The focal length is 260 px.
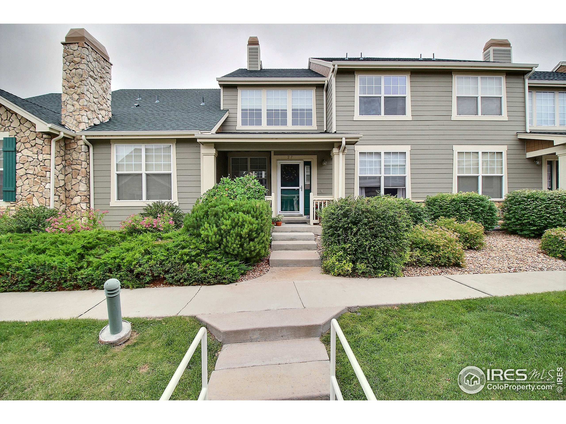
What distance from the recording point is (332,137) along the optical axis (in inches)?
307

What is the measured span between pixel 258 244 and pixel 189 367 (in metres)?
2.84

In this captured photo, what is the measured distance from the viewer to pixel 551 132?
9.55 metres

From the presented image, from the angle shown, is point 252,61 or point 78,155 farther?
point 252,61

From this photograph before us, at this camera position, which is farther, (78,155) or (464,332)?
(78,155)

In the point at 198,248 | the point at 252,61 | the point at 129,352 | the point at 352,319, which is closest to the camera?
the point at 129,352

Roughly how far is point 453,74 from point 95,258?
12.0 meters

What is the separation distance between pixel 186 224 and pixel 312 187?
18.1 feet

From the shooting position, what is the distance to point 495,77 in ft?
30.7

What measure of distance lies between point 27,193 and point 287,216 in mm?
7940

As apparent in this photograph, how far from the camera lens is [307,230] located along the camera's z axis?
24.4ft

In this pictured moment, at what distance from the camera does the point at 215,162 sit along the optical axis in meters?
8.12

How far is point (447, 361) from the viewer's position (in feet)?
8.02

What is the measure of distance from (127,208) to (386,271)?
7.87 m

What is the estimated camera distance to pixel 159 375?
238 cm

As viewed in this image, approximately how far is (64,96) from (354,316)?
34.9 ft

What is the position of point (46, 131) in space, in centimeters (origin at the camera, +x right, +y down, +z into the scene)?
(-672, -230, 736)

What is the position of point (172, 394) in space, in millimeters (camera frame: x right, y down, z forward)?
(-963, 1589, 2256)

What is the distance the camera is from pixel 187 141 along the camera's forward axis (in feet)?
27.2

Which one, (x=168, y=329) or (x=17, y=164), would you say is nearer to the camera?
(x=168, y=329)

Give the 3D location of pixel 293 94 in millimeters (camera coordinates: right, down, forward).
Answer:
(424, -4561, 10023)

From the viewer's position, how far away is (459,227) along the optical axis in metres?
6.69

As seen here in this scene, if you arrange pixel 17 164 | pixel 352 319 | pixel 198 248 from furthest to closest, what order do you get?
pixel 17 164, pixel 198 248, pixel 352 319
